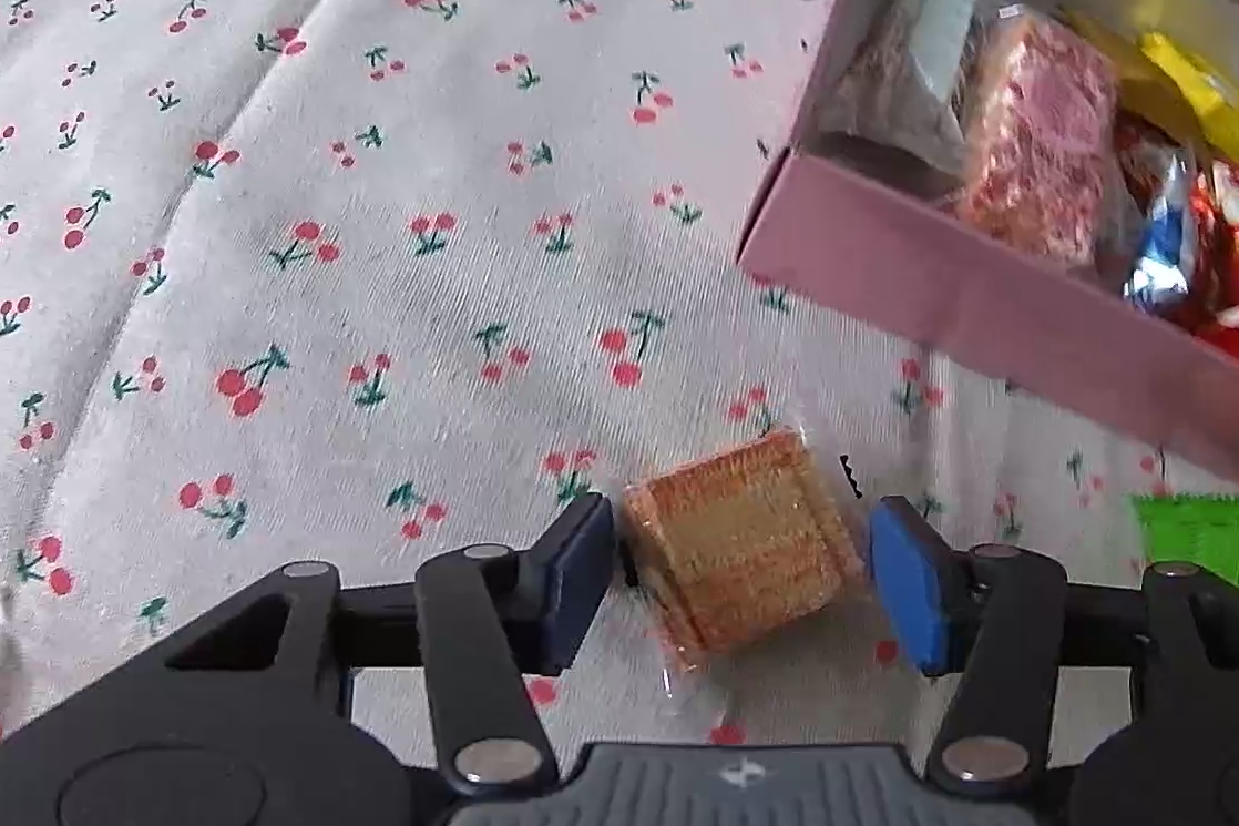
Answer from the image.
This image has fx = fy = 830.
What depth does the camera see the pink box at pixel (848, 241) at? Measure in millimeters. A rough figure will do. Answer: 177 millimeters.
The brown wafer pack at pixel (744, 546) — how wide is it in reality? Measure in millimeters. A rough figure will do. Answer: I'd say 37 millimeters.
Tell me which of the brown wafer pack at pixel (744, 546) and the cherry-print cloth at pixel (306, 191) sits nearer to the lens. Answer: Going with the brown wafer pack.
